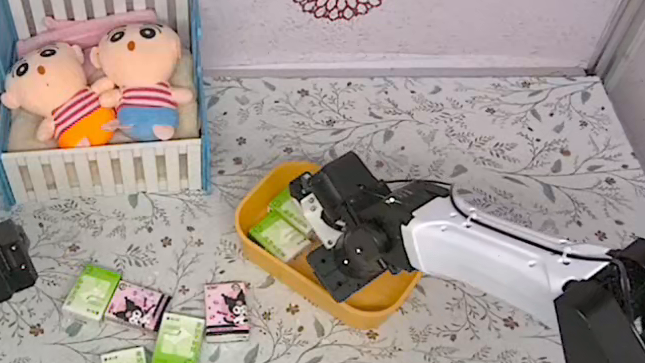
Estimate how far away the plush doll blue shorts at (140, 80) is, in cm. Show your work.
Edge pixels: (129, 22), (150, 139)
Actual size ≈ 16.7 cm
Size in the image = √((150 − 129)² + (139 − 22)²) = 119 px
Focal length ≈ 740 px
Distance = focal length × actual size ÷ size in the image = 740 × 16.7 ÷ 119 = 103.8 cm
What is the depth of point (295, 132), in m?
1.170
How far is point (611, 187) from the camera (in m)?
1.098
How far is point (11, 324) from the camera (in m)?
0.962
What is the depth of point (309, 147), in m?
1.149
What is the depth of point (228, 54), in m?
1.267
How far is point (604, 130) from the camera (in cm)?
116.4
